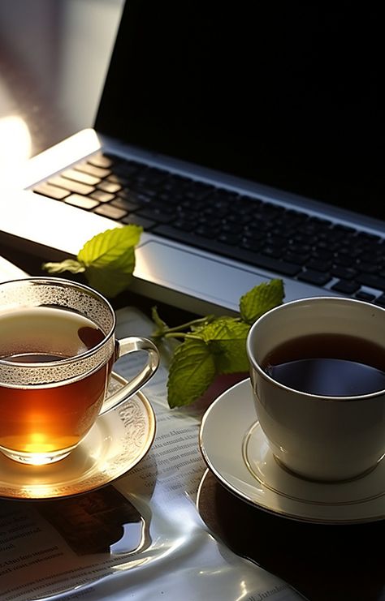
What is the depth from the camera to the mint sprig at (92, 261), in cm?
101.7
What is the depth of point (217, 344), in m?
0.931
